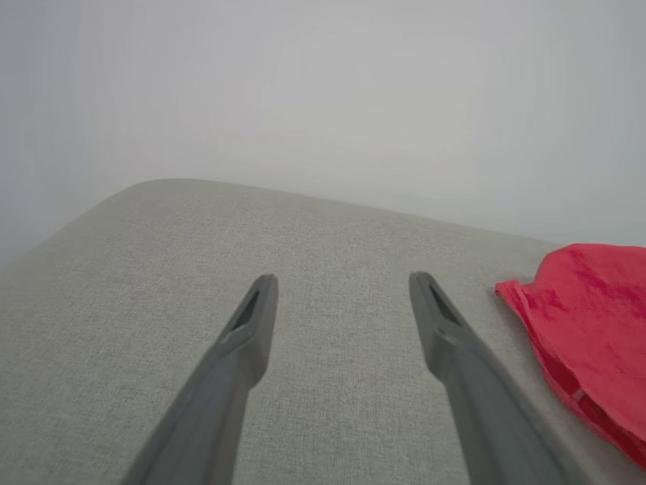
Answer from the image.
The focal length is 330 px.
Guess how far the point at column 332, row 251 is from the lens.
The point at column 332, row 251 sits about 36 centimetres away.

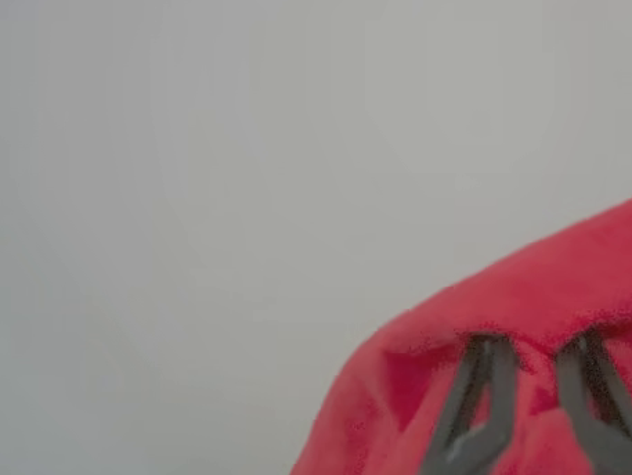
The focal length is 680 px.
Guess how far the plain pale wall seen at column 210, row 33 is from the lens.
The plain pale wall seen at column 210, row 33 sits about 49 centimetres away.

